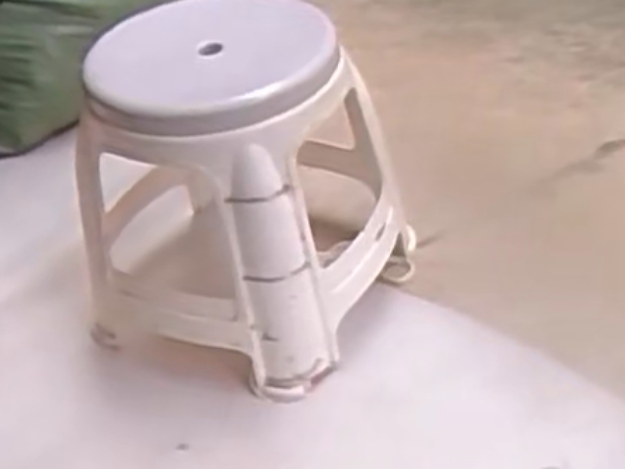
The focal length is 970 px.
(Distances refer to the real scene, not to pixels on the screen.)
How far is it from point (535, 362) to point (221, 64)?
419 millimetres

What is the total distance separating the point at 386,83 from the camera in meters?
1.449

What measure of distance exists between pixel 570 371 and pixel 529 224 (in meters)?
0.249

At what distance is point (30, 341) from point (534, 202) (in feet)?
1.991

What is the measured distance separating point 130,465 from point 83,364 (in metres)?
0.152

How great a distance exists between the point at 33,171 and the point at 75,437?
0.508 m

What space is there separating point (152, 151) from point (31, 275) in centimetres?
34.2

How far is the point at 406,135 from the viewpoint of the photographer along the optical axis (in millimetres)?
1344

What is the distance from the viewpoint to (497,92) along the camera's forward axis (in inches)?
55.16

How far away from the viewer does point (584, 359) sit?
92.5 cm

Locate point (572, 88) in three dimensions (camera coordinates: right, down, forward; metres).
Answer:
(0.376, -0.212, 1.371)

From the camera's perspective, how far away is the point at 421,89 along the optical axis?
1434 mm

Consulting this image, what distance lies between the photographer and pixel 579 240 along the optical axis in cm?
107.5

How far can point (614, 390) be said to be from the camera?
889 millimetres

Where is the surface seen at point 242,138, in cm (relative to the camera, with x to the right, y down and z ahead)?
(-6.0, -8.4, 85.2)

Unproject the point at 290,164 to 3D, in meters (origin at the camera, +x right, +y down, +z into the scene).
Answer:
(-0.020, -0.068, 0.927)

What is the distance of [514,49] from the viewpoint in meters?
1.491

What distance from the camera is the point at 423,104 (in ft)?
4.590
